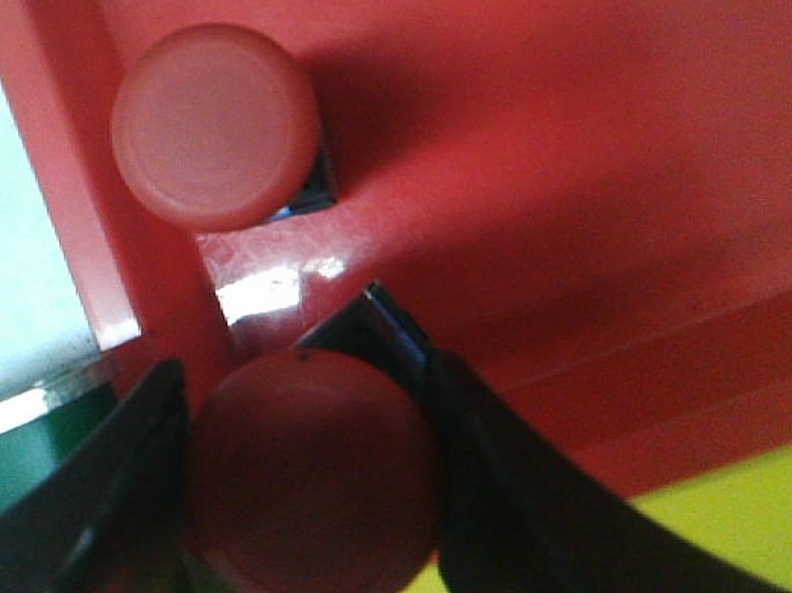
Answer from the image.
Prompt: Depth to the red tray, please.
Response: 20.3 cm from the camera.

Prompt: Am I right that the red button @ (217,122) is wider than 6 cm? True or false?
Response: False

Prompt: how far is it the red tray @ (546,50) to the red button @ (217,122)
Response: I get 10.8 cm.

